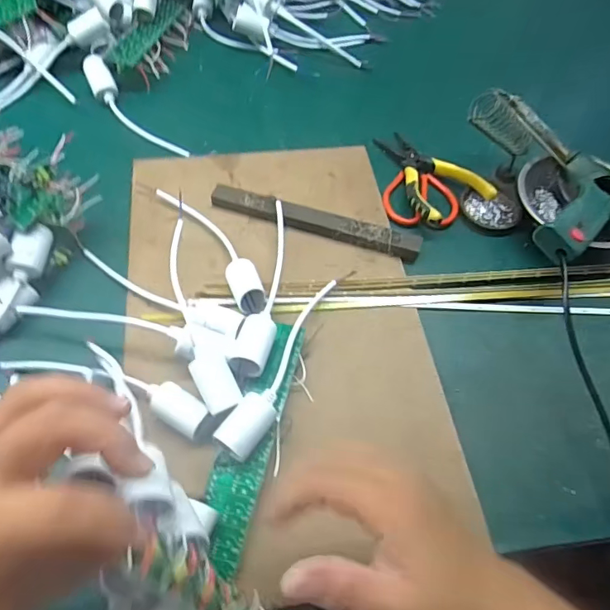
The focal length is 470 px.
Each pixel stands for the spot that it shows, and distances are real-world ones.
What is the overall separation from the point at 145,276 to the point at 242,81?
0.312 meters

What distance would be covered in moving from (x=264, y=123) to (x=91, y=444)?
18.34 inches

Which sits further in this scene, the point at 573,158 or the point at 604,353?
the point at 573,158

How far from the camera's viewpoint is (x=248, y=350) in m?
0.369

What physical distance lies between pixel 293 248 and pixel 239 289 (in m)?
0.082

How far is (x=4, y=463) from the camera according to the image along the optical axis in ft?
0.579

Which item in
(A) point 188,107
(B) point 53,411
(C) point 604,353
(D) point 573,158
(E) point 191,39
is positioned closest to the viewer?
(B) point 53,411

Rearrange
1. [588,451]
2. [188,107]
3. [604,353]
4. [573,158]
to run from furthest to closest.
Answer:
[188,107] > [573,158] > [604,353] > [588,451]

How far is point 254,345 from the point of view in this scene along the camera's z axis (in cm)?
37.3

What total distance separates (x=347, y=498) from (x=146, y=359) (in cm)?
24.9

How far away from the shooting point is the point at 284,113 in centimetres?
57.4

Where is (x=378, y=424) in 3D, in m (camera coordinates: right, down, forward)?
(0.059, 0.094, 0.371)

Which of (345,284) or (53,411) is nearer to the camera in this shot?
(53,411)

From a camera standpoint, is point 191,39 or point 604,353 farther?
point 191,39

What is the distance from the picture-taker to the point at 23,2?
53.8 centimetres

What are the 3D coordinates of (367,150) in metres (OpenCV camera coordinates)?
(0.072, -0.179, 0.543)

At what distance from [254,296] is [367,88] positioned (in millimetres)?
365

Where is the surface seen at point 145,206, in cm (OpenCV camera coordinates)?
(-16.3, -10.1, 48.1)

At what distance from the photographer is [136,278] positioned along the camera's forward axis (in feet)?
1.431

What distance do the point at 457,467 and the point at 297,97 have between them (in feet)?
1.522

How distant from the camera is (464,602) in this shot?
209 millimetres

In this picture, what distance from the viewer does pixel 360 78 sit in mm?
609

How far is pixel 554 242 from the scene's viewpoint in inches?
15.90
